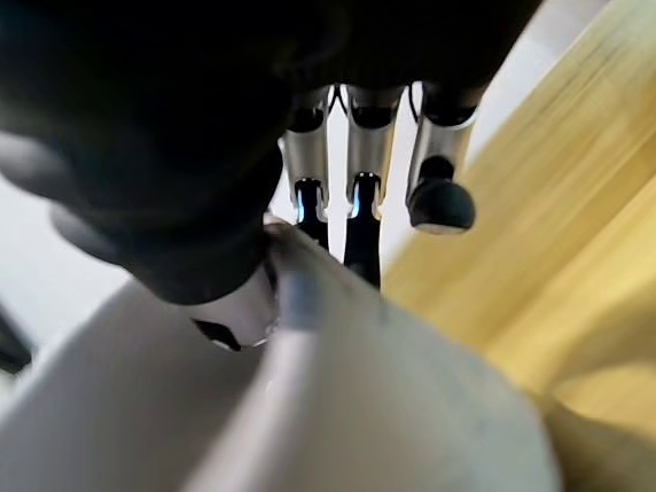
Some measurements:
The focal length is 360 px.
What depth does the camera see point x=176, y=240 at? 5.8 centimeters or so.
From the camera, how far is point x=462, y=418? That's 8.9 centimeters.
Say whether point x=531, y=424 sits closer to the lens than point x=358, y=405 does. no
